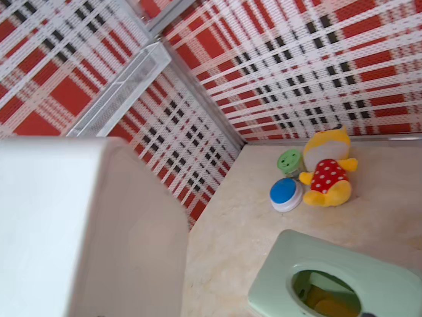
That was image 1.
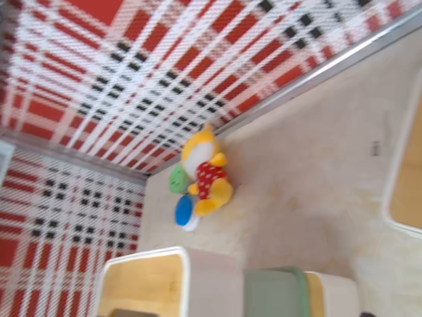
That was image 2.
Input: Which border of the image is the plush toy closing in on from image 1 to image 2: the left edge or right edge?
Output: left edge
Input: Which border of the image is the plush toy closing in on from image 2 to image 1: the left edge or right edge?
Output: right edge
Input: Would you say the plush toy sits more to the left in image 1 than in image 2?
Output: no
